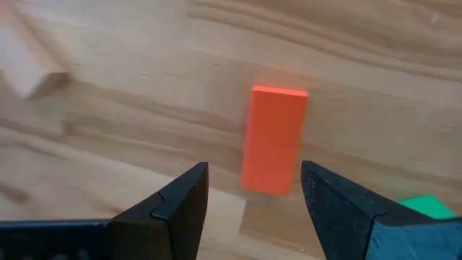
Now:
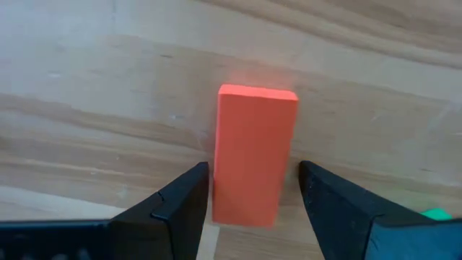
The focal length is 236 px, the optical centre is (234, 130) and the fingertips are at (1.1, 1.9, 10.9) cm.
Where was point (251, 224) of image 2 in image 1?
[272, 195]
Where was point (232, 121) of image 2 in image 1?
[260, 109]
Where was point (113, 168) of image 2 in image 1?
[171, 145]
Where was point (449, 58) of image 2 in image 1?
[430, 71]
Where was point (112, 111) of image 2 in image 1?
[174, 102]
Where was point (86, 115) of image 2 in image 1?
[156, 104]
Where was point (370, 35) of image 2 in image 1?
[367, 52]
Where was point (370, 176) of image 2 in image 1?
[368, 162]
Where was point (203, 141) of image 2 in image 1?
[239, 127]
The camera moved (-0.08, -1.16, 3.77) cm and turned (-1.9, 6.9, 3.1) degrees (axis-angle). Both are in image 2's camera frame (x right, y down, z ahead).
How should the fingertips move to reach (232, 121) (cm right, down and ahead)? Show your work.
Match in image 1: (260, 109)
Lens distortion: small
With the camera's turn undone = (260, 109) rotated by (1.9, -6.9, -3.1) degrees = (230, 101)
Disparity in y = 101 - 121 = -20 px
Pixels from centre = 101 - 130 = -29 px
Depth = (focal length * move down - pixels from centre * move ahead) / disparity = (236 * (-1.16) - (-29) * 3.77) / (-20) = (-273.76 - (-109.33)) / (-20) = -164.43 / (-20) = 8.2 cm
Right of the camera = (x - centre x) * depth / focal length = (232 - 234) * 8.2 / 236 = -0.1 cm
Down from the camera = (y - centre y) * depth / focal length = (121 - 130) * 8.2 / 236 = -0.3 cm
From the fingertips = (right, down, depth) - fingertips = (-0.1, -0.3, 8.2) - (1.1, 1.9, 10.9) = (-1.2, -2.2, -2.7) cm
Would closing now pinch that exact spot? no
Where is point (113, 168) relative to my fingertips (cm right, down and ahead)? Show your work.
Match in image 1: (171, 145)
Lens distortion: small
With the camera's turn undone = (171, 145) rotated by (1.9, -6.9, -3.1) degrees = (140, 142)
Disparity in x = 140 - 113 = 27 px
Pixels from centre = 140 - 234 = -94 px
Depth = (focal length * move right - pixels from centre * move ahead) / disparity = (236 * (-0.08) - (-94) * 3.77) / 27 = (-18.88 - (-354.38)) / 27 = 335.5 / 27 = 12.4 cm
Right of the camera = (x - centre x) * depth / focal length = (113 - 234) * 12.4 / 236 = -6.4 cm
Down from the camera = (y - centre y) * depth / focal length = (168 - 130) * 12.4 / 236 = 2.0 cm
From the fingertips = (right, down, depth) - fingertips = (-6.4, 2.0, 12.4) - (1.1, 1.9, 10.9) = (-7.5, 0.1, 1.5) cm
Would closing now pinch that exact spot? no
